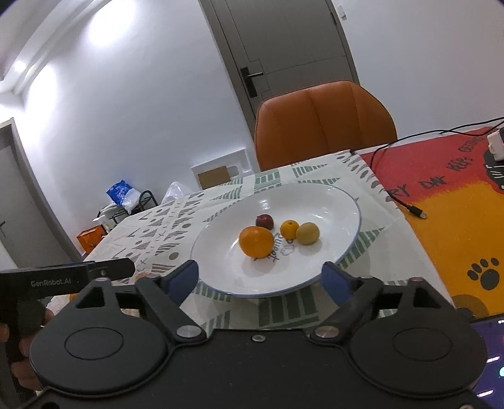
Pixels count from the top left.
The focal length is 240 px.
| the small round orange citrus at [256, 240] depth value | 27.2 centimeters |
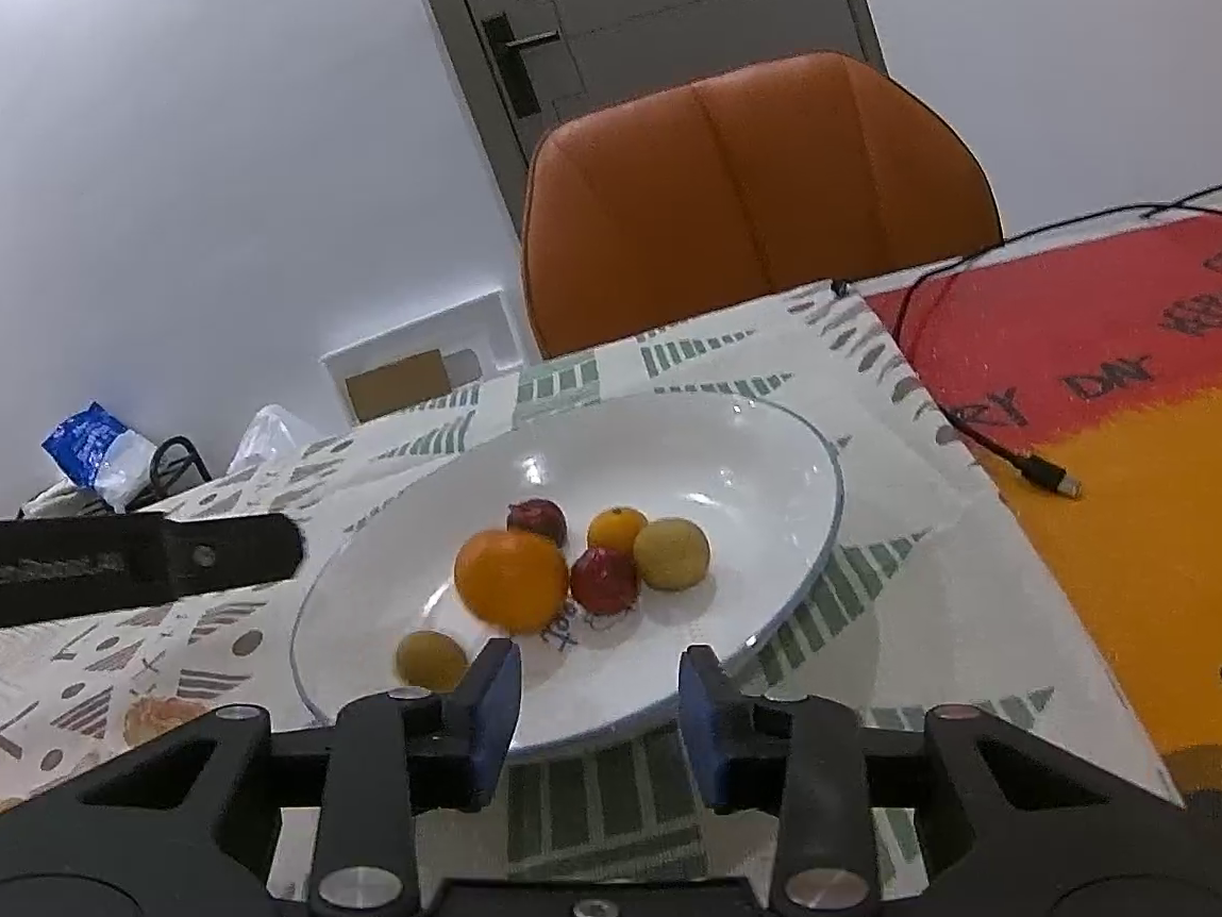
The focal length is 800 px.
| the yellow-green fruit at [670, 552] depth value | 27.9 centimeters |
